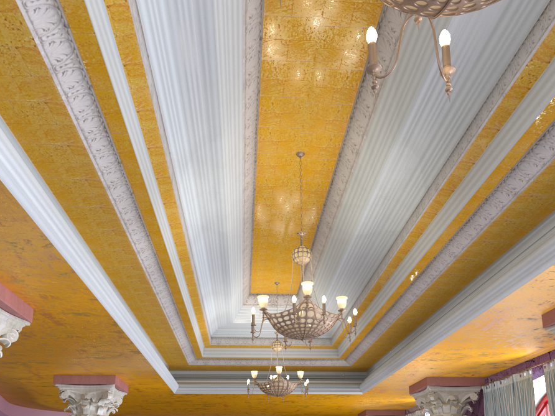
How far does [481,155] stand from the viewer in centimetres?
467

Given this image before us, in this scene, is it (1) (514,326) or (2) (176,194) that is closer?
(2) (176,194)

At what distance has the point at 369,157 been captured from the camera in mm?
5650

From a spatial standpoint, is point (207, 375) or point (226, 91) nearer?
point (226, 91)

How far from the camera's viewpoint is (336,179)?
6.50m

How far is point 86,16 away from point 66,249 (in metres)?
1.79

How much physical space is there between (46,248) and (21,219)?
1.52 ft

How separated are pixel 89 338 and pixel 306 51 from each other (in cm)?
417

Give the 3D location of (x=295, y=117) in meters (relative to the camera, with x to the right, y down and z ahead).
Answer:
(0.17, -0.84, 5.64)

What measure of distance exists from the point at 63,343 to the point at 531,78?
19.2 ft

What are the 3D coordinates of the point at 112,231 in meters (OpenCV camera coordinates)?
(-1.56, 0.22, 5.16)

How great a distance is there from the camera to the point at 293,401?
38.5ft

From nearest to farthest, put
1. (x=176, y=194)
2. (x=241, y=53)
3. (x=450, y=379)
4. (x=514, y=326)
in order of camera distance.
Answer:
(x=241, y=53)
(x=176, y=194)
(x=514, y=326)
(x=450, y=379)

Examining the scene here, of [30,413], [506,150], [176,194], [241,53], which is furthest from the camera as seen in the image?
[30,413]

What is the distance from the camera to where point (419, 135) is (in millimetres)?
5058

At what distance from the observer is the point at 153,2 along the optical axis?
12.2 feet

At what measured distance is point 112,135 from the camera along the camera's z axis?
4.06m

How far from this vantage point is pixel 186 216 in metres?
6.01

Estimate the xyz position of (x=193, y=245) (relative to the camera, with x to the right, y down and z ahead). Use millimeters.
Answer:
(-1036, 455, 6675)

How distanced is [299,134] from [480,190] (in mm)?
1942

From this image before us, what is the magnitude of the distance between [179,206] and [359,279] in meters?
3.36

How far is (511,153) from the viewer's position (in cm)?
431

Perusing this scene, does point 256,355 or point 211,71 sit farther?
point 256,355
